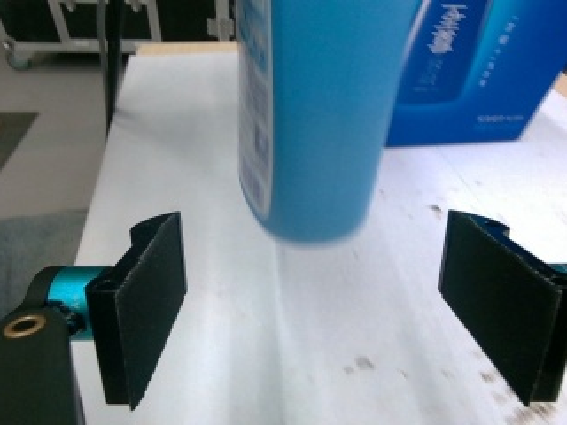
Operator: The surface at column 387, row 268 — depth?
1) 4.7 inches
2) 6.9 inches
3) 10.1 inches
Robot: 3
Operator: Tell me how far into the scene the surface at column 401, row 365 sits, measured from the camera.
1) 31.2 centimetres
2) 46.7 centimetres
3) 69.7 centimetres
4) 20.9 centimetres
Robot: 4
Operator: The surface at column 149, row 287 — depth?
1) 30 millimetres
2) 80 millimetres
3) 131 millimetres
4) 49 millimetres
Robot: 2
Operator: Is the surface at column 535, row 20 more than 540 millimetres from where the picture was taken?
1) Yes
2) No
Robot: 2
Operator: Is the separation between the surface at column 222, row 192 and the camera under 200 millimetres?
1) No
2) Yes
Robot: 1
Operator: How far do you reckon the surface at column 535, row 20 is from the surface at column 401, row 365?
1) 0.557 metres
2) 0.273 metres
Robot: 2
